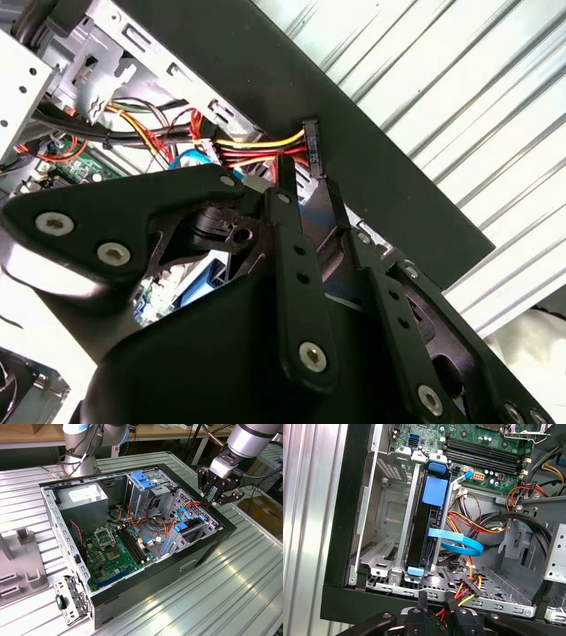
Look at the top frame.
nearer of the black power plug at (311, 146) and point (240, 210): point (240, 210)
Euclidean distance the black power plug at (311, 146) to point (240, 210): 0.05 metres
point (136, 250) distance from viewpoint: 0.07 metres
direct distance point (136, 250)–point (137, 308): 0.36 metres
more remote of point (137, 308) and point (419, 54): point (137, 308)
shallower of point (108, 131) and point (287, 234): point (287, 234)
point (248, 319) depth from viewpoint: 0.08 metres
